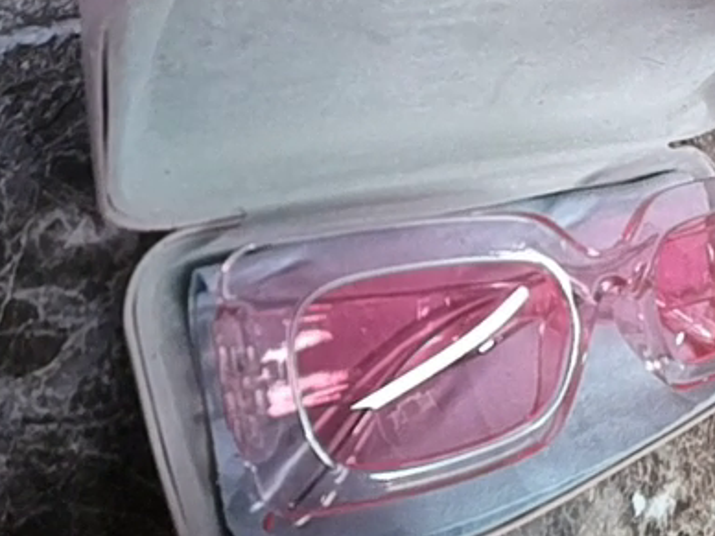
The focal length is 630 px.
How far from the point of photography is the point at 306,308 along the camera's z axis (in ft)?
0.324

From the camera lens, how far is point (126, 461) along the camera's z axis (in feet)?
0.343

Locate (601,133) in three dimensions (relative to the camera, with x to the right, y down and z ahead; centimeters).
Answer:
(5.8, -3.1, 13.9)

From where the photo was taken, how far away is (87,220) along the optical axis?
112 millimetres

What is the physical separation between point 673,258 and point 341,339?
0.083 m

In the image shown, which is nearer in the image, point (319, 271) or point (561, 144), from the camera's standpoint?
point (319, 271)

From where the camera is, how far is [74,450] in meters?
0.101

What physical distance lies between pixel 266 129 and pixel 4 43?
6.6cm

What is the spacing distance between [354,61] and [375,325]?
0.137ft

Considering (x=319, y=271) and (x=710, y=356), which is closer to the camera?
(x=319, y=271)

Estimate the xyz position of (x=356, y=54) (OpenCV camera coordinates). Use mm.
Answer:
(0, -31, 88)

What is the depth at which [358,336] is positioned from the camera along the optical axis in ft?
0.334

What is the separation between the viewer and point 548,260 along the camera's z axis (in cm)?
11.5

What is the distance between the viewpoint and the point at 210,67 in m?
0.079

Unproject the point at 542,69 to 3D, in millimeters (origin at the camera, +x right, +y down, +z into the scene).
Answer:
(35, -37, 112)

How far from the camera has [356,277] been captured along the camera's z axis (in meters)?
0.103

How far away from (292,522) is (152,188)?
59 millimetres

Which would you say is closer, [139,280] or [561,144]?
[139,280]

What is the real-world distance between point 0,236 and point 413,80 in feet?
0.261

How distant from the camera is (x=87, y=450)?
0.102 metres

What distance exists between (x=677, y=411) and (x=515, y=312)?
58 mm
